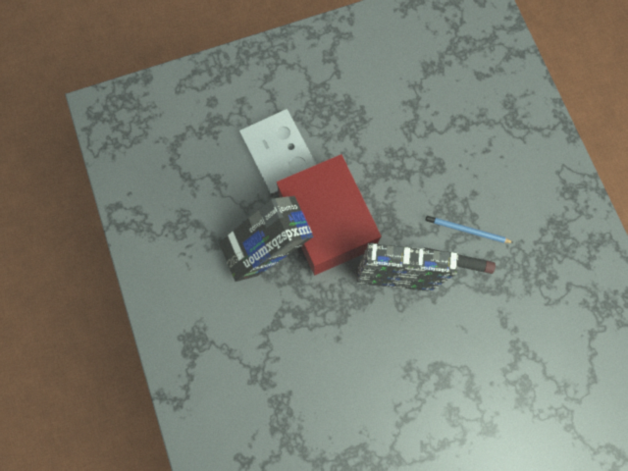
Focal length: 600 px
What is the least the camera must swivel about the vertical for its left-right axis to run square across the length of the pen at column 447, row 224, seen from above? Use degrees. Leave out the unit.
75
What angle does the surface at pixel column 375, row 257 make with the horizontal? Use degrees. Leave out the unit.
0
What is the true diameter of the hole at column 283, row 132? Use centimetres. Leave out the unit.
2.2
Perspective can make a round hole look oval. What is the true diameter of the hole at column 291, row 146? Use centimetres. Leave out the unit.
1.1
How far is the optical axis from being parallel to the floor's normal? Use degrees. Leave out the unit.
13
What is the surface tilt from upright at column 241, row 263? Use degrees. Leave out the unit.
42
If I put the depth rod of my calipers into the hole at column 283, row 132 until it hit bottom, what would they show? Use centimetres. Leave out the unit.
0.6
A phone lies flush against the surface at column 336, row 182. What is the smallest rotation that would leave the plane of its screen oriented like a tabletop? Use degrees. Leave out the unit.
0
